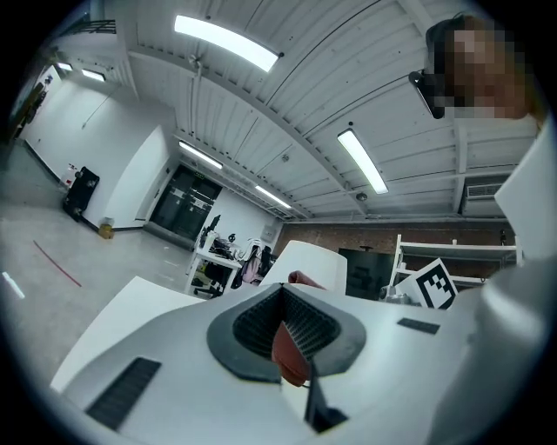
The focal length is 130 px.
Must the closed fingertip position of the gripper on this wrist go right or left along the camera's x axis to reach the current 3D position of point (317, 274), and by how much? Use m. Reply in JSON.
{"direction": "right", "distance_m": 0.061}

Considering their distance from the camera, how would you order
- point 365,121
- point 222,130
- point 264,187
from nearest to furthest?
point 365,121 < point 222,130 < point 264,187

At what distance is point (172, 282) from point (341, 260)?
8.552 feet

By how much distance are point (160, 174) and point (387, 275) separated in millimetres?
5825

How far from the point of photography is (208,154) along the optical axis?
2.892 metres

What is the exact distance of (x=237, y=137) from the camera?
236.9 centimetres

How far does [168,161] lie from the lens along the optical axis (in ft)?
9.567

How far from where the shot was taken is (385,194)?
2197mm

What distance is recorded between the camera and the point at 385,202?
2.413 meters

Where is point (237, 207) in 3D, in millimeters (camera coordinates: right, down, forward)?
(-1472, -492, 4464)

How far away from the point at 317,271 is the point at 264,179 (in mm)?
3624

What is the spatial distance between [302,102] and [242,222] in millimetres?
3921

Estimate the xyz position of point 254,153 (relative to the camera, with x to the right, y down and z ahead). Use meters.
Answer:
(-0.545, -1.510, 2.695)

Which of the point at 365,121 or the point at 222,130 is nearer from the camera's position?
the point at 365,121

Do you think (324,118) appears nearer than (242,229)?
Yes

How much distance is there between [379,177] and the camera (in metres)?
1.527

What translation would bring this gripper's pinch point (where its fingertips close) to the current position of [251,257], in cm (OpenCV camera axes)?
(-41.2, 49.0, 178.0)

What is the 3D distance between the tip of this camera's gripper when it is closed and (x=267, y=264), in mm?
3661

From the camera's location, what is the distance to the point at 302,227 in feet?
15.163

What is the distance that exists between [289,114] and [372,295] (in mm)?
3219

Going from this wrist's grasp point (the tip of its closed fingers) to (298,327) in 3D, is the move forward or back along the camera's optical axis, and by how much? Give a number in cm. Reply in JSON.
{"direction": "back", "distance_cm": 2.7}

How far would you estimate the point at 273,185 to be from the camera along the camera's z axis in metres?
3.716

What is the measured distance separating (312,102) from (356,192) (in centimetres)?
186.4

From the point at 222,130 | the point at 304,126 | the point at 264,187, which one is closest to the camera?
the point at 304,126

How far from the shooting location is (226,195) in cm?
430.4

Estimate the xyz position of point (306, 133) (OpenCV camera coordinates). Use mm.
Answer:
(427, -1365, 1789)

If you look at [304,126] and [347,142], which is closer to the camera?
[347,142]
